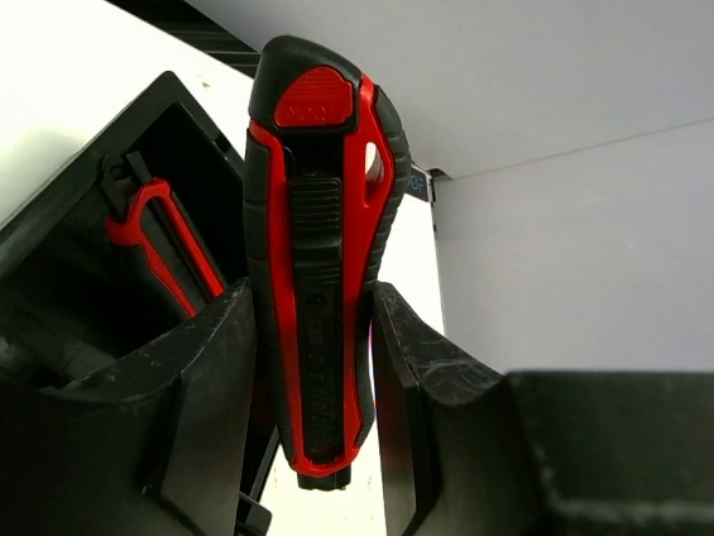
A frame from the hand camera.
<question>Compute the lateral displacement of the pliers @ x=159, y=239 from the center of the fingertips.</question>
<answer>left: 6.2 cm</answer>
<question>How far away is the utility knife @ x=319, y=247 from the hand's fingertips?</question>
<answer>2.7 cm</answer>
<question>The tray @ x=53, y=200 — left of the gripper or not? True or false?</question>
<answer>true</answer>
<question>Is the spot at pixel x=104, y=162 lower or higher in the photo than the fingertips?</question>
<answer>higher</answer>
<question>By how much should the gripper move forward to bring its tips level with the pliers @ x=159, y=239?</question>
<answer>3.9 cm</answer>
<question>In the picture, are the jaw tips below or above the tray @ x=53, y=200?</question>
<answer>below</answer>
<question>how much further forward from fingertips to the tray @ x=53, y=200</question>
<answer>1.8 cm</answer>
